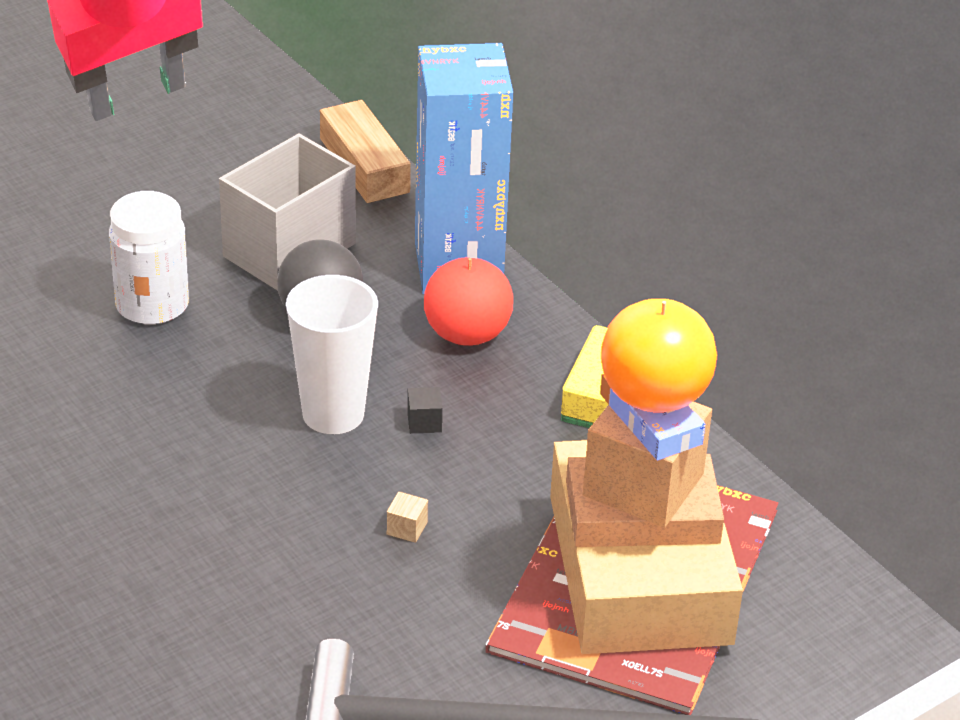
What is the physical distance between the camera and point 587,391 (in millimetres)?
1786

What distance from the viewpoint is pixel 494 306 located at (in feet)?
6.039

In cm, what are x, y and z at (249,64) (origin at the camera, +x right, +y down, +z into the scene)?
(-22.1, -28.3, 219.1)

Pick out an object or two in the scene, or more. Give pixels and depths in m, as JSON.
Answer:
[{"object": "jar", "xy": [148, 258], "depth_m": 1.835}, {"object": "box", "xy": [462, 155], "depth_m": 1.841}]

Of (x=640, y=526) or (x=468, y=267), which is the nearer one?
(x=640, y=526)

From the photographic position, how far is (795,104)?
12.548 ft

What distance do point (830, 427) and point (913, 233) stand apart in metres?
0.495

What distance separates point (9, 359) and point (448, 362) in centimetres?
35.4

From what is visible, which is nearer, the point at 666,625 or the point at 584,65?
the point at 666,625

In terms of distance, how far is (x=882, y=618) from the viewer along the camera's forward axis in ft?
5.440

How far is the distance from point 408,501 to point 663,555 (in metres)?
0.208

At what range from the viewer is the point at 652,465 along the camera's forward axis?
1.562 m

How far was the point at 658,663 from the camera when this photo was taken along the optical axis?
1605mm

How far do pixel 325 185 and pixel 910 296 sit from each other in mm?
1715

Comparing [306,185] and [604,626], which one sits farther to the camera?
[306,185]

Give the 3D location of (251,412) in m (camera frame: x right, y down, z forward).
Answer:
(-0.180, 0.041, 1.807)

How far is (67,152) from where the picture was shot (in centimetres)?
207.0

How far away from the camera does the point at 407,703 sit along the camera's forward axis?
60.94 inches
